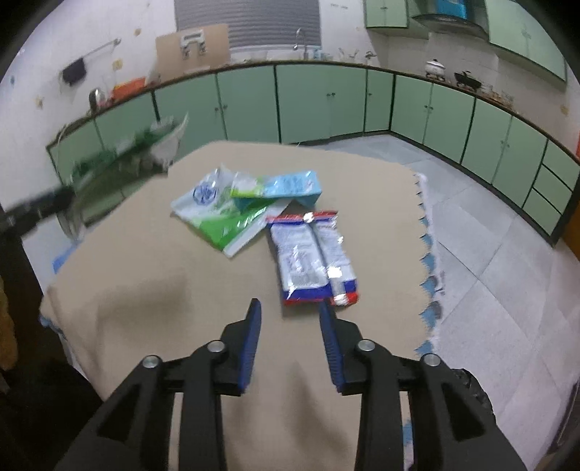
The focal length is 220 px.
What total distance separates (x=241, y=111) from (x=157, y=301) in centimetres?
157.5

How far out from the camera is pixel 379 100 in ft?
5.905

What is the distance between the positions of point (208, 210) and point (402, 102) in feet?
7.989

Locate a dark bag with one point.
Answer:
(475, 395)

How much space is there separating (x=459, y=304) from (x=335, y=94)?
180.5cm

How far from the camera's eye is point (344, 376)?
6.6cm

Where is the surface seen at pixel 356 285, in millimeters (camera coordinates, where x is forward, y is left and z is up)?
(203, -63, -36)

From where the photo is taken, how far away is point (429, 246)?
240mm

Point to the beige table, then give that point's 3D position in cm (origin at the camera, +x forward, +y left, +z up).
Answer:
(145, 290), at (22.1, 17.2, -5.1)

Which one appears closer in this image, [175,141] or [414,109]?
[175,141]

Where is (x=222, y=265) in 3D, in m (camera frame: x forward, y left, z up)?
(0.244, 0.077, -0.020)

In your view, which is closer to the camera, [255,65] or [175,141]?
[175,141]

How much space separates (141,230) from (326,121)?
73.67 inches

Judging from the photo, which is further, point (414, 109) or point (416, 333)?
point (414, 109)

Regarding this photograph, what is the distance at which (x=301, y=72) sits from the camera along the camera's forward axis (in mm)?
1329

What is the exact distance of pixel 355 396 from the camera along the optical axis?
0.140 meters

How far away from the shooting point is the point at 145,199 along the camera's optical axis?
1.222ft

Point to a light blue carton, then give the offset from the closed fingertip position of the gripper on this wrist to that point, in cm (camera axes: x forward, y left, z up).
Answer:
[290, 187], offset (16.3, 0.1, 11.7)

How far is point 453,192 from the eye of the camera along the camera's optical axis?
1288 millimetres

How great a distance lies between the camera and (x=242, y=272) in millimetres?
235
